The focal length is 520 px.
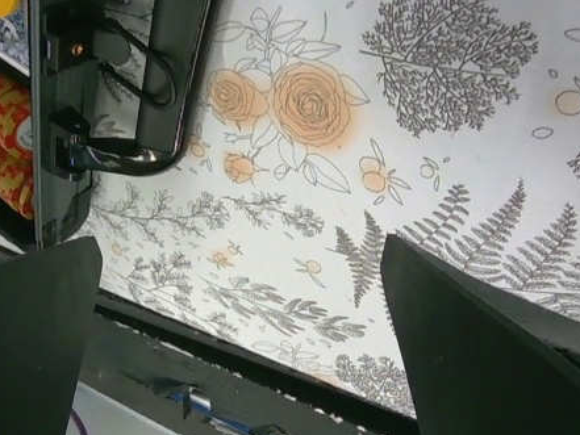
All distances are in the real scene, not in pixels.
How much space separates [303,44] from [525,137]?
93 mm

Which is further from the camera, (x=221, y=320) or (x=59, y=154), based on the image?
(x=221, y=320)

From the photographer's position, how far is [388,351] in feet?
0.933

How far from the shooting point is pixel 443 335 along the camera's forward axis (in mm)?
110

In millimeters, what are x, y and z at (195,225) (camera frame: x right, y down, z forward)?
(-57, 5, 306)

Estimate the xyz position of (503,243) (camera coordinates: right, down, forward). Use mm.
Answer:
(87, 10, 219)

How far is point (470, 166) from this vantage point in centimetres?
20.8

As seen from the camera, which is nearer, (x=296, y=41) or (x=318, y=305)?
(x=296, y=41)

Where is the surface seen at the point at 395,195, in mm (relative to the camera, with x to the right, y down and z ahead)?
(46, -10, 230)

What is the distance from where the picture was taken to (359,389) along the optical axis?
31.3cm

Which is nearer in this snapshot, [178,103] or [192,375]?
[178,103]

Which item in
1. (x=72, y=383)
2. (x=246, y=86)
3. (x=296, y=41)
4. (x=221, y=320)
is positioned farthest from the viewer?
(x=221, y=320)

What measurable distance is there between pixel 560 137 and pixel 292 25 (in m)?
0.109

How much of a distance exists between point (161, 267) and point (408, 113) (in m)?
0.207

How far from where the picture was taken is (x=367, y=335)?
286 millimetres

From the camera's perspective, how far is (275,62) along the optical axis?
222 mm

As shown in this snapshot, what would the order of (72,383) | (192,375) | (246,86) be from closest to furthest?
(72,383), (246,86), (192,375)

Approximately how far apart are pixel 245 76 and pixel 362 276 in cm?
11.4

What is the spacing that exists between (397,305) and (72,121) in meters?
0.191

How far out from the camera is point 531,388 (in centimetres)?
7.8

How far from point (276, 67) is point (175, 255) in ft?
0.515

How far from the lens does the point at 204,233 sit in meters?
0.306

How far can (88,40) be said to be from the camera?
0.225 meters
